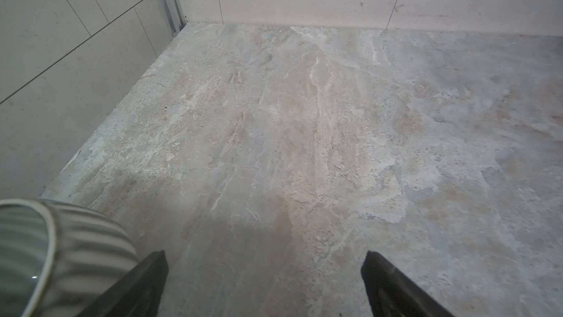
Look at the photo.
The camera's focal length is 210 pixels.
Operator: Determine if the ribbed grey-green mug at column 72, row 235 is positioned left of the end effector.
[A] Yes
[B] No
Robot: A
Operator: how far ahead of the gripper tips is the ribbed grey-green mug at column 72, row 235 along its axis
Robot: 0.8 cm.
